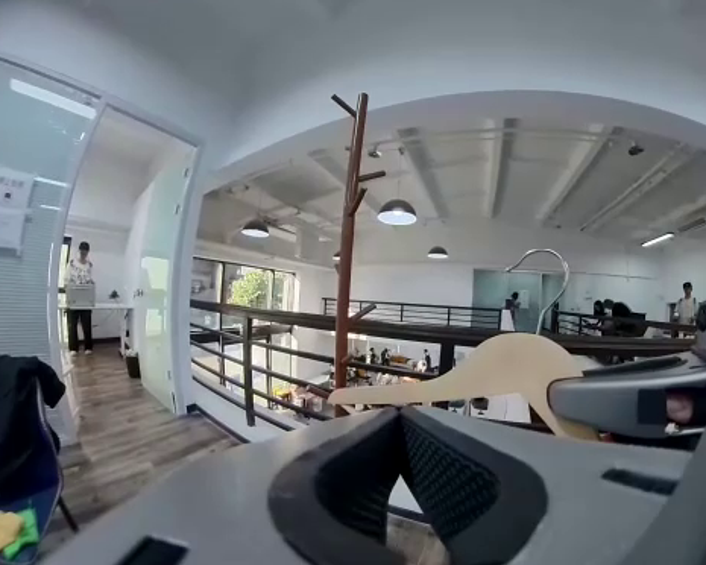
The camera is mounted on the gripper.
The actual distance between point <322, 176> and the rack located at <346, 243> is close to 4.48 m.
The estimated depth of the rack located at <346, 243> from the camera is 0.60 m.
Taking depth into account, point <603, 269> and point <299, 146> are 7.88 m apart.
